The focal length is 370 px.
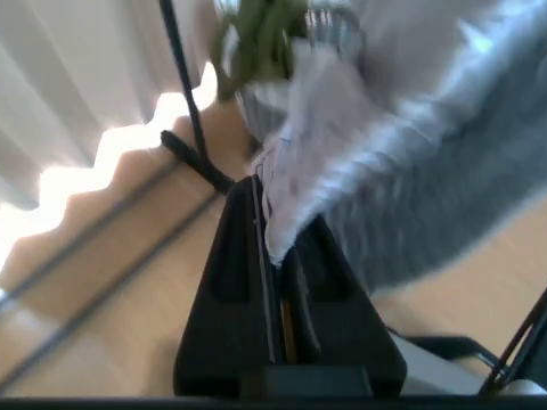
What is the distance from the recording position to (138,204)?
3.365 feet

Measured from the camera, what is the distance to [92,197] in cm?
102.9

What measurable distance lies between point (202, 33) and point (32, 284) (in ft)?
2.655

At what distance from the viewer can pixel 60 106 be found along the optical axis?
2.883 ft

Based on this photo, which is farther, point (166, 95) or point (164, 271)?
point (166, 95)

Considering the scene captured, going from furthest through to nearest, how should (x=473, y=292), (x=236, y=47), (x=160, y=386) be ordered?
(x=473, y=292)
(x=160, y=386)
(x=236, y=47)

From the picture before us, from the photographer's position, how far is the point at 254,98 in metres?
0.781

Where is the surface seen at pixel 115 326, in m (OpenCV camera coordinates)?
(-0.377, 0.291, 0.871)

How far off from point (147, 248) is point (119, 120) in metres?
0.395

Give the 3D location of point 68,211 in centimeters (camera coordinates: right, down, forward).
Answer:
(-57.2, 1.7, 100.8)

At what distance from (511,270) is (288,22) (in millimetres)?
841

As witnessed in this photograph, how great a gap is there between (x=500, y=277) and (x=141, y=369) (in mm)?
906

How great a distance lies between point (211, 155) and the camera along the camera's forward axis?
1104 millimetres

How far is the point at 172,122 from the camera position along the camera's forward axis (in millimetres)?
1148

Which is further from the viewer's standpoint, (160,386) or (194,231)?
(194,231)

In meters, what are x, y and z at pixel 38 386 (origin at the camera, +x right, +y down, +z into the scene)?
(-0.528, 0.410, 0.799)

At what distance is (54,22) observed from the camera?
76.1 cm

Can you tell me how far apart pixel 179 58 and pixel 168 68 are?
13.33 inches

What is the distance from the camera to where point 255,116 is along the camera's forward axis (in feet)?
2.756

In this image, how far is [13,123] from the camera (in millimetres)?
829

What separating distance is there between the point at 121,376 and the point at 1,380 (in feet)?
0.904

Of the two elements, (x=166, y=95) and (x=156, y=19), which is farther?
(x=166, y=95)

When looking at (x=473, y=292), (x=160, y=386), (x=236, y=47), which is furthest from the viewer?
(x=473, y=292)
